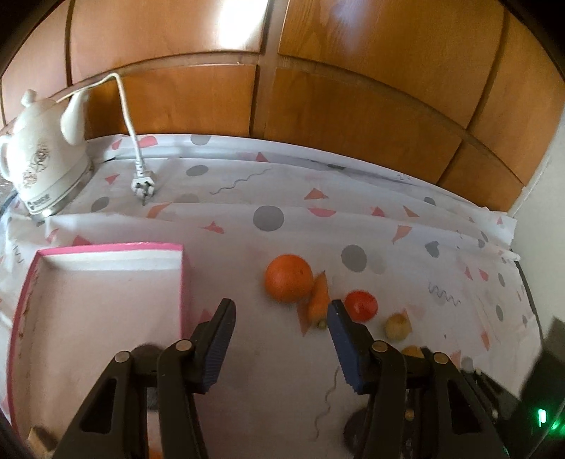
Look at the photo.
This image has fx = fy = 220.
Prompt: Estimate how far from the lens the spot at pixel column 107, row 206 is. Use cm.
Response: 20.6

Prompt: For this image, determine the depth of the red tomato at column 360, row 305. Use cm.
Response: 17.0

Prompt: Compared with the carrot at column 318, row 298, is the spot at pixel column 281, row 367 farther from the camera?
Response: no

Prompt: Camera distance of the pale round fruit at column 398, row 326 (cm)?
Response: 16.3

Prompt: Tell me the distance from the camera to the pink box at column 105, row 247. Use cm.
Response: 14.3

